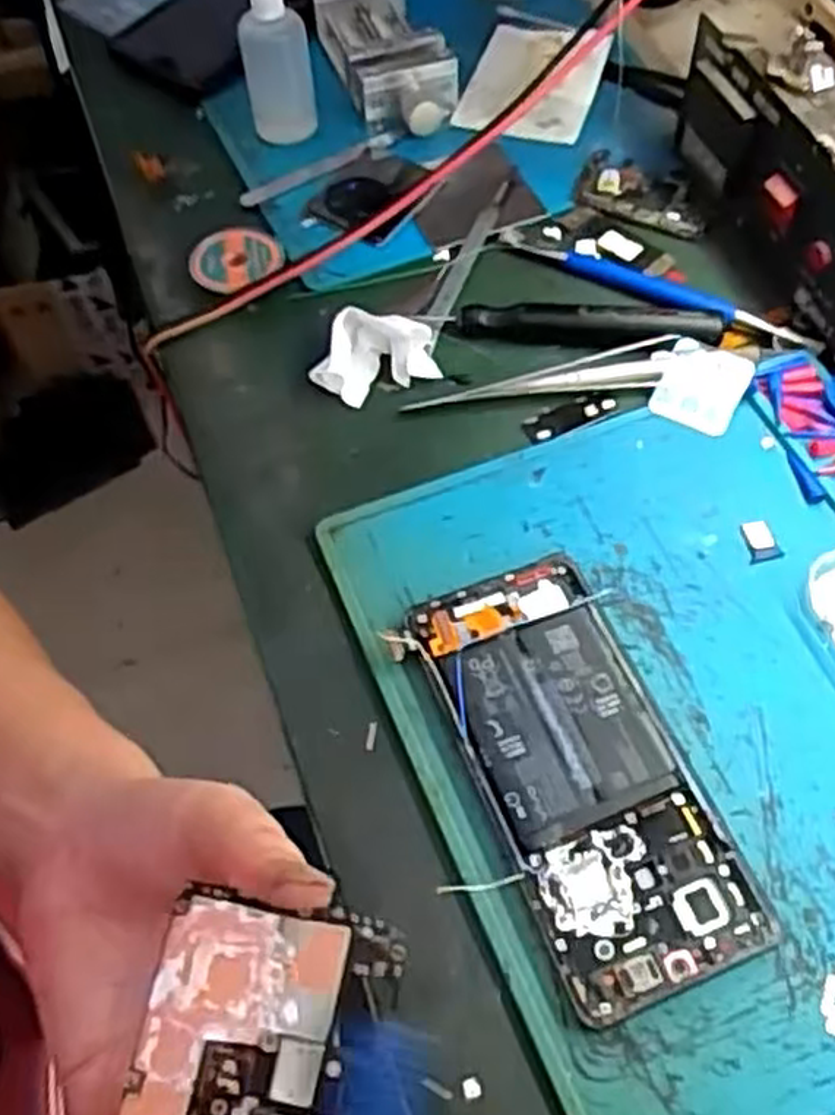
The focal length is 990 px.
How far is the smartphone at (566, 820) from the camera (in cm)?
35.9
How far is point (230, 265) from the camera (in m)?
0.491
